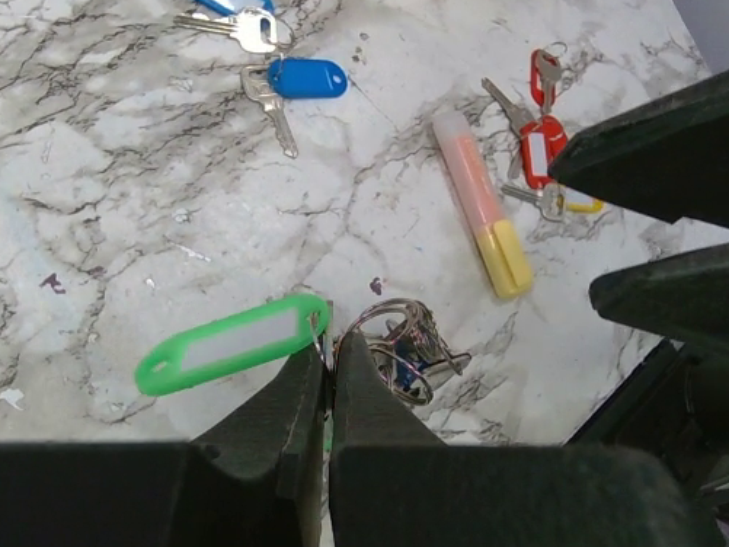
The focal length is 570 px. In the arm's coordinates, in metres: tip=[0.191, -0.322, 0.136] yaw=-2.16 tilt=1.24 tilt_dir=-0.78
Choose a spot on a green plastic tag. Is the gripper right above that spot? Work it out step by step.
Green plastic tag: at (267, 332)
Where the gripper would land: (214, 393)
Gap right in the image ≈ -0.022 m (measured parallel to the ground, though from here the point appears right of the landing spot)
Gap up in the image ≈ 0.000 m
Image right, in the arm's axes = (cos(yaw), sin(yaw)) = (cos(-2.16), sin(-2.16)) = (-0.556, -0.831)
Image up, in the arm's axes = (-sin(yaw), cos(yaw)) = (0.831, -0.556)
Move = gap right × image right + gap up × image up = -0.022 × (-0.556, -0.831) + 0.000 × (0.831, -0.556) = (0.012, 0.018) m
Goal = tip + move = (0.191, -0.322) + (0.012, 0.018) = (0.203, -0.304) m
Length of the move = √(0.012² + 0.018²) = 0.022 m
Lined up (within 0.02 m)? 0.022 ≥ 0.02, so no
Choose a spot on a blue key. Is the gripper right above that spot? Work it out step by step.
Blue key: at (296, 77)
Where the gripper would land: (214, 393)
Gap right in the image ≈ 0.028 m
Gap up in the image ≈ 0.167 m
Image right, in the arm's axes = (cos(yaw), sin(yaw)) = (cos(-2.16), sin(-2.16)) = (-0.556, -0.831)
Image up, in the arm's axes = (-sin(yaw), cos(yaw)) = (0.831, -0.556)
Move = gap right × image right + gap up × image up = 0.028 × (-0.556, -0.831) + 0.167 × (0.831, -0.556) = (0.123, -0.116) m
Goal = tip + move = (0.191, -0.322) + (0.123, -0.116) = (0.314, -0.438) m
Length of the move = √(0.123² + (-0.116)²) = 0.169 m
Lined up (within 0.02 m)? 0.169 ≥ 0.02, so no
